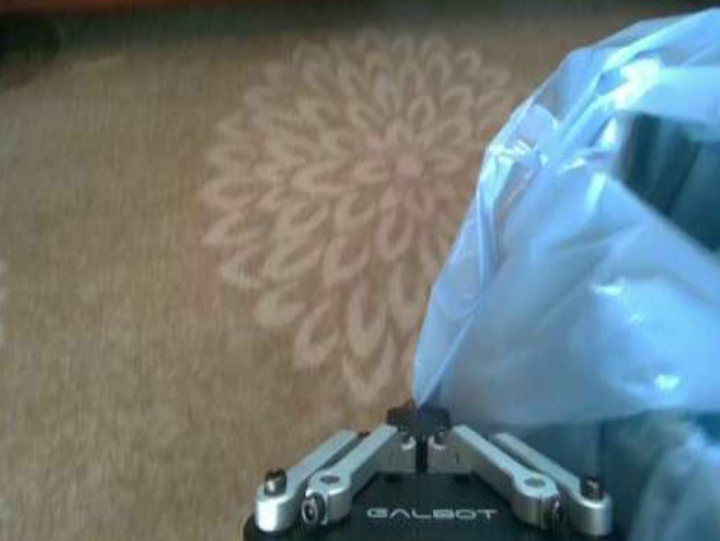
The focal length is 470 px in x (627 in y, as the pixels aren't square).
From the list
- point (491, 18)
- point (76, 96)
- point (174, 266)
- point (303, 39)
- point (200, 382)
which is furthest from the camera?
point (491, 18)

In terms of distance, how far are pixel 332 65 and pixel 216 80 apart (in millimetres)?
144

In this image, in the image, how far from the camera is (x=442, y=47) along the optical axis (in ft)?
2.144

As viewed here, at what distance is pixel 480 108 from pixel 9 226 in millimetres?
516

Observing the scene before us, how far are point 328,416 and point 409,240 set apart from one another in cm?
16.4

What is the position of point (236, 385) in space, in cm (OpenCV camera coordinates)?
(-9.9, 7.0, 39.3)

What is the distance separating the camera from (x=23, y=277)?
0.438m

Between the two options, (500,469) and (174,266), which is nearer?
(500,469)

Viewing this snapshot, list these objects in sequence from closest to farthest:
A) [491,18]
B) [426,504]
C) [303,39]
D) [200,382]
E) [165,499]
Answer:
[426,504] < [165,499] < [200,382] < [303,39] < [491,18]

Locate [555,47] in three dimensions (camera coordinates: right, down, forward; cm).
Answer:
(29.2, -25.0, 68.0)

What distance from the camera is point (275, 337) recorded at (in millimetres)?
417

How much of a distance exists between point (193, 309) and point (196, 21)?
0.363 metres

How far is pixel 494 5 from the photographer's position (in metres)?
0.717

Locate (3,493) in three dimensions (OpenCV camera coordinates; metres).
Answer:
(-0.247, 0.116, 0.346)

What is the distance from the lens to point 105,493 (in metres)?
0.349

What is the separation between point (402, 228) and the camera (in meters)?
0.484

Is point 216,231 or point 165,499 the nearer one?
point 165,499

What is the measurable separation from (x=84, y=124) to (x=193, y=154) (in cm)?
12.9

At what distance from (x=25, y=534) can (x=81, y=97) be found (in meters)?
0.378

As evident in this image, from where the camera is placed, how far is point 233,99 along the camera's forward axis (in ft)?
1.883

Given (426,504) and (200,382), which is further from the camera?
(200,382)

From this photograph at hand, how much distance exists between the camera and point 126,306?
16.77 inches

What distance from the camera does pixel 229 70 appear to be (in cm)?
60.1
